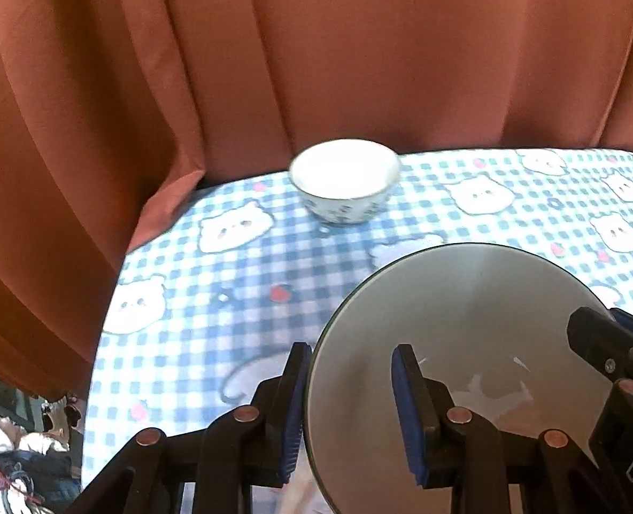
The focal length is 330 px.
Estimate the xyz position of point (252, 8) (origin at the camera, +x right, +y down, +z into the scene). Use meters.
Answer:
(-0.078, -0.271, 0.280)

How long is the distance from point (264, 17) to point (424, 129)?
11.04 inches

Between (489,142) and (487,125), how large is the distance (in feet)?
0.122

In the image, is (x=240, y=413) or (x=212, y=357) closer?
(x=240, y=413)

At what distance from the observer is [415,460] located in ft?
0.215

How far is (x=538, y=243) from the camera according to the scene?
336 mm

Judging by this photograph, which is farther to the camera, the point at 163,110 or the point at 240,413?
the point at 163,110

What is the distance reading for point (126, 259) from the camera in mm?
403

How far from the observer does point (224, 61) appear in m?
0.320

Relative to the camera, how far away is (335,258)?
14.14 inches

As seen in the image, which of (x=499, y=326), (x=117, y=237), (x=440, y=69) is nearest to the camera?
(x=499, y=326)

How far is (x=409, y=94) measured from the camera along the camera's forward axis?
0.400m

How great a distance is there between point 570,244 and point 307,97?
39.1 centimetres

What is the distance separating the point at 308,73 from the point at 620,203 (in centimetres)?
53.4

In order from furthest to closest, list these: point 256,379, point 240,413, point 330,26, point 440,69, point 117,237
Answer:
1. point 117,237
2. point 440,69
3. point 330,26
4. point 256,379
5. point 240,413

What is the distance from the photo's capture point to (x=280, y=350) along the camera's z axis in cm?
29.4

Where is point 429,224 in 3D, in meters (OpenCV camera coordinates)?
(0.134, -0.039, 0.377)

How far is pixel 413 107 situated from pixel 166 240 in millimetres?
387

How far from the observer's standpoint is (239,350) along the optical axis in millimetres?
298

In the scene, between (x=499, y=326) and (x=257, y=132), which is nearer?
(x=499, y=326)

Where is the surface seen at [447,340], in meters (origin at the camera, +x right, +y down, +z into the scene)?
(0.058, 0.037, 0.134)

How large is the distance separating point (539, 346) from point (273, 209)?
1.186 ft

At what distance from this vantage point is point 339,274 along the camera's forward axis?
1.125 feet
